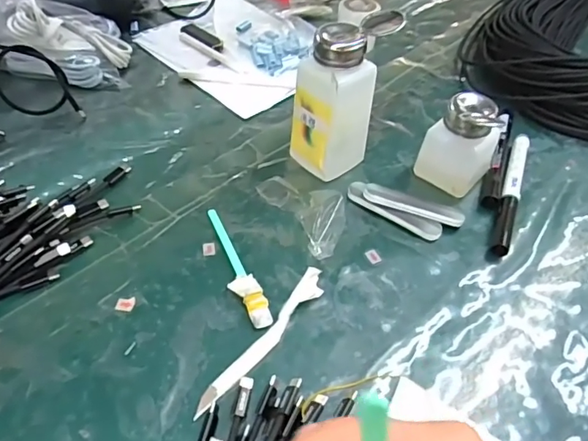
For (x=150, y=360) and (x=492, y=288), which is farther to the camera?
(x=492, y=288)

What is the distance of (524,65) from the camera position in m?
0.526

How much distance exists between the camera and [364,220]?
41.3 centimetres

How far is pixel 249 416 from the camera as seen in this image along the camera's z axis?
29.4 centimetres

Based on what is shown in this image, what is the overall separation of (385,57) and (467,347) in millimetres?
406

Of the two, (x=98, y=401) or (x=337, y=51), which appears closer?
(x=98, y=401)

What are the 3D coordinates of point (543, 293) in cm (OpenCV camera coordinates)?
(18.6, 5.4, 36.4)

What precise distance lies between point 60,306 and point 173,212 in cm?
11.3

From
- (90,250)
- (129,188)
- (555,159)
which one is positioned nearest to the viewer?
(90,250)

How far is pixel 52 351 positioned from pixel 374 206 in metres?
0.267

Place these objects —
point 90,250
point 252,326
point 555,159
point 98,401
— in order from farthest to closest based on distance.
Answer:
1. point 555,159
2. point 90,250
3. point 252,326
4. point 98,401

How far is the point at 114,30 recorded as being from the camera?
601 mm

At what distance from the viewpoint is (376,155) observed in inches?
18.55

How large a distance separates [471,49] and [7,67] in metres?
0.557

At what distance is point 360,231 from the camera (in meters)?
0.404

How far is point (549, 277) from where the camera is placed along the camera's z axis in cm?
37.3

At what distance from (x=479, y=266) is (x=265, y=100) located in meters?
0.280

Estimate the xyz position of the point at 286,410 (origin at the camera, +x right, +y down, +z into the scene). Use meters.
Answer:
(-0.004, 0.113, 0.291)

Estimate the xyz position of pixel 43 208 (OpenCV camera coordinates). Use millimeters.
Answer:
(-189, -9, 369)

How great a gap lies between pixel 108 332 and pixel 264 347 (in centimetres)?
10.8

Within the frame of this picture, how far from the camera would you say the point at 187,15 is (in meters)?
0.666

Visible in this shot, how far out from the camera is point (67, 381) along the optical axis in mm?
311
